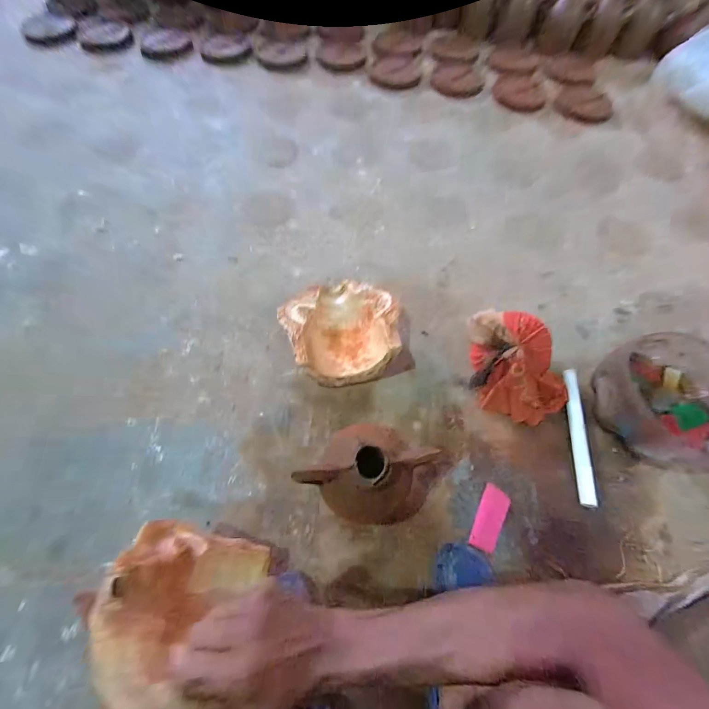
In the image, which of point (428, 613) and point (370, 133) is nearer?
point (428, 613)

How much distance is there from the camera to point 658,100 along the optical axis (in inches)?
47.36

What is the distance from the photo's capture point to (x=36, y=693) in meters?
0.462

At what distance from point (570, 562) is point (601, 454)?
21.2 cm

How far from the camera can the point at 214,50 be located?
122.0 cm

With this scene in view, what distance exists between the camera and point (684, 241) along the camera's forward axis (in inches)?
39.26

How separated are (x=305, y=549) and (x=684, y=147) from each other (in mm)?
1733

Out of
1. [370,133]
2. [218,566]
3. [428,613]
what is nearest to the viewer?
[428,613]

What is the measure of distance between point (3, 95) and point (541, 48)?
1907 mm

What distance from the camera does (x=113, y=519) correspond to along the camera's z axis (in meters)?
0.560

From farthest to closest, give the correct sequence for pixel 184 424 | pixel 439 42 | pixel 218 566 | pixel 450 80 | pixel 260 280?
pixel 439 42, pixel 450 80, pixel 260 280, pixel 184 424, pixel 218 566

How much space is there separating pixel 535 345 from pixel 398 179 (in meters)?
0.645

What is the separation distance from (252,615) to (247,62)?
5.351 ft

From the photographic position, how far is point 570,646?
0.249 metres

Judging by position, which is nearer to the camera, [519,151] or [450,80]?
[519,151]

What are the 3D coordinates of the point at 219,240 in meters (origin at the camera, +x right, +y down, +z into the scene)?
(-0.349, -0.295, 0.827)

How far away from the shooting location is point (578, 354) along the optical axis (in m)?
0.734

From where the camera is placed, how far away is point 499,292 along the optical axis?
0.802 metres

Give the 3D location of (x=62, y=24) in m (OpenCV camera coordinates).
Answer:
(-1.131, -1.281, 1.237)

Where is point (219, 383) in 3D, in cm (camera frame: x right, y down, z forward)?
(-28.2, 6.1, 66.9)

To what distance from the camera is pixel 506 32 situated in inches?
50.40

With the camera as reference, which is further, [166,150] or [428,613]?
[166,150]

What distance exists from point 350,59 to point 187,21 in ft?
2.297
